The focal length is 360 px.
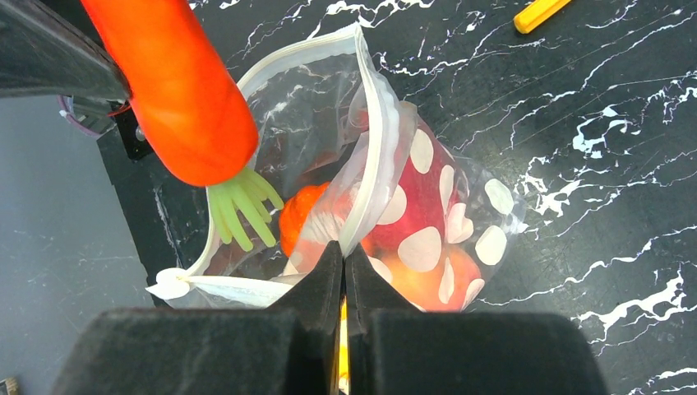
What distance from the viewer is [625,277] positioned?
0.889 ft

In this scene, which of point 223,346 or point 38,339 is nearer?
point 223,346

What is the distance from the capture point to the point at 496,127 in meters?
0.301

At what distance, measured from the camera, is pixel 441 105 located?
31.6cm

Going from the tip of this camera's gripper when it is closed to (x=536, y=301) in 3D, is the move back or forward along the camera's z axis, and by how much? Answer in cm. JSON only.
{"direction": "forward", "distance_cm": 14.1}

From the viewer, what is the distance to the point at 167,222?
16.14 inches

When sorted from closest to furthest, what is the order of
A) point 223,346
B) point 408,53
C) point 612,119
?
1. point 223,346
2. point 612,119
3. point 408,53

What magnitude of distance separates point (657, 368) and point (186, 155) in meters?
0.349

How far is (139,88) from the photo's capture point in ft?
0.382

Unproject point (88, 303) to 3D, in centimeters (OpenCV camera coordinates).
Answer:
(-33.3, 13.0, 45.0)

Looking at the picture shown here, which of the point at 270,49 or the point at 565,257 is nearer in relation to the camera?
the point at 565,257

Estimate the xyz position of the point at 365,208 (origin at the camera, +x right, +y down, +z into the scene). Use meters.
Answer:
(0.006, 0.003, 0.124)

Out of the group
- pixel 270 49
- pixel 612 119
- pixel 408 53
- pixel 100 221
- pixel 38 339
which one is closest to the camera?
pixel 612 119

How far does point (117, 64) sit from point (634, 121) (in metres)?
0.333

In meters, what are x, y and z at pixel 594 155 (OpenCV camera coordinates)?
(0.193, -0.036, 0.278)

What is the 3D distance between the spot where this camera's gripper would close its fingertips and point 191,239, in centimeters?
30.9

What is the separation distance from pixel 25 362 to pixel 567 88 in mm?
723

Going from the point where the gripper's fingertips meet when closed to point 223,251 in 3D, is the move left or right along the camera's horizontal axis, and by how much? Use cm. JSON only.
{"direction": "left", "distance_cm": 6.9}

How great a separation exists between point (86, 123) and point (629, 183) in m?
0.588

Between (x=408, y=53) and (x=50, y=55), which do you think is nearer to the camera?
(x=50, y=55)

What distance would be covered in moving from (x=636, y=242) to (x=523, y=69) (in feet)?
0.528

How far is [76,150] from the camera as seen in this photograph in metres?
0.461

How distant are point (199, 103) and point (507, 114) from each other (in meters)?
0.259

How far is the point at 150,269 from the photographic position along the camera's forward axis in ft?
1.365

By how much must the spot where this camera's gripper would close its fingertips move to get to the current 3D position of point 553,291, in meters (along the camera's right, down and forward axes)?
(0.167, 0.054, 0.137)

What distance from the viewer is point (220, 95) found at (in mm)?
126

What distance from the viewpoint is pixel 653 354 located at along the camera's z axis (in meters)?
0.265
